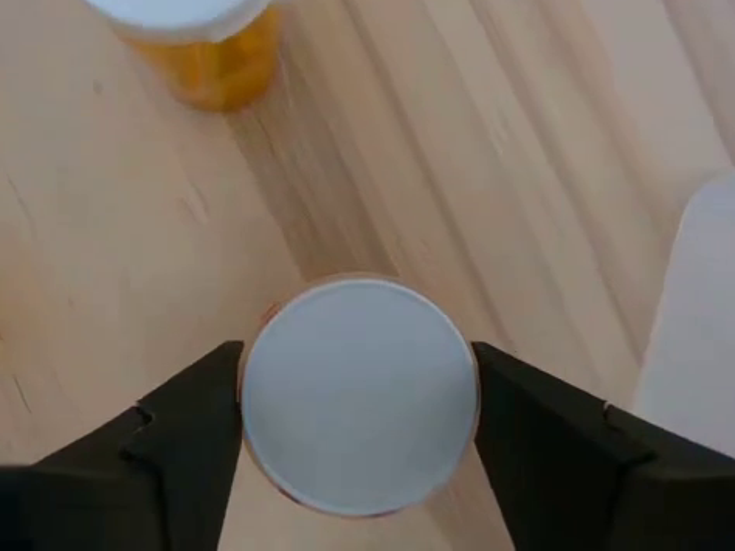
Suppose the white-capped orange medicine bottle @ 203,33 and the white cap @ 358,381 swapped spots. In the image, which side of the white-capped orange medicine bottle @ 203,33 would the white cap @ 358,381 then be on: right or left?
left

Which direction should a lid resting on the white-capped orange medicine bottle @ 203,33 be shifted in the image to cover the white cap @ 358,381 instead, left or right?
right

